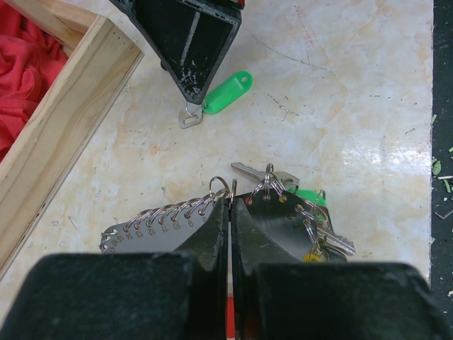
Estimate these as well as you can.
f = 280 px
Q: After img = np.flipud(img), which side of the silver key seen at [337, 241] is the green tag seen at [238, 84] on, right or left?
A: left
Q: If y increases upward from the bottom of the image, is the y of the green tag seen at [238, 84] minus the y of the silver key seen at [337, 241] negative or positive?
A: positive
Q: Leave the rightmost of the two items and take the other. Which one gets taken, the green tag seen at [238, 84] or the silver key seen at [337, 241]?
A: the green tag
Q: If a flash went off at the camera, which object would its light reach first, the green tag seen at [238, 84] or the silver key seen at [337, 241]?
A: the silver key
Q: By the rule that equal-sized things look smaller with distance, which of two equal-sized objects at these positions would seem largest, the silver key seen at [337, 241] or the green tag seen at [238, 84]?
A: the silver key
